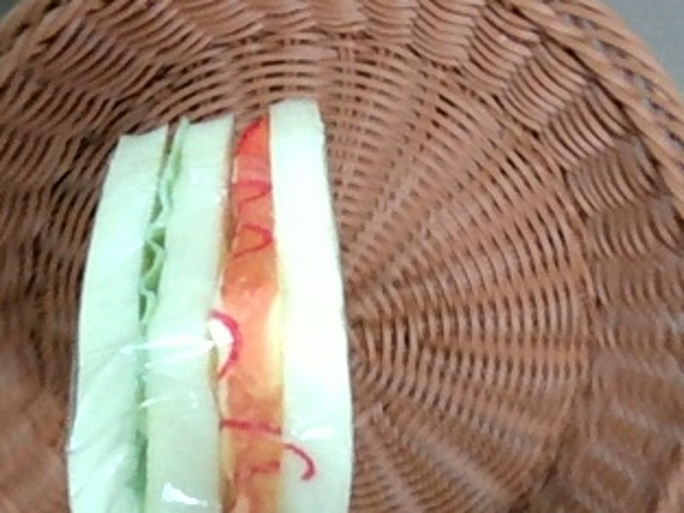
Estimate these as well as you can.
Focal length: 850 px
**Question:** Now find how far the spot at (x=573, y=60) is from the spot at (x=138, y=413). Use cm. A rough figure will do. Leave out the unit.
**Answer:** 18

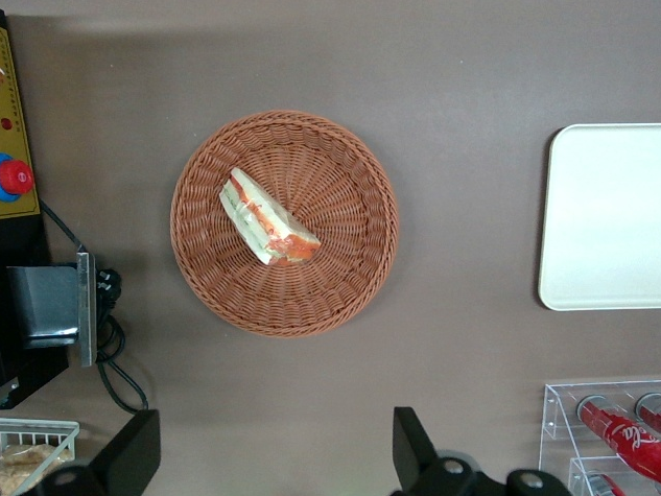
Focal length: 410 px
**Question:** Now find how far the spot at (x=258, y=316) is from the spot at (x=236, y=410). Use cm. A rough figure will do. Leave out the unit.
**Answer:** 18

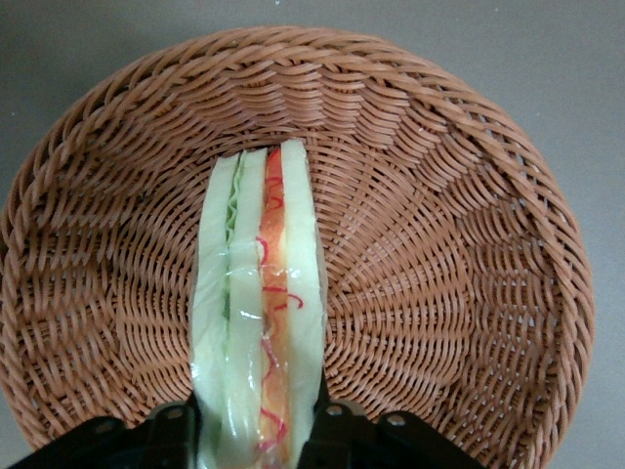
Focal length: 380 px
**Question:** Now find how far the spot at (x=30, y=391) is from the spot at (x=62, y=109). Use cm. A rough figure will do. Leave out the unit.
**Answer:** 16

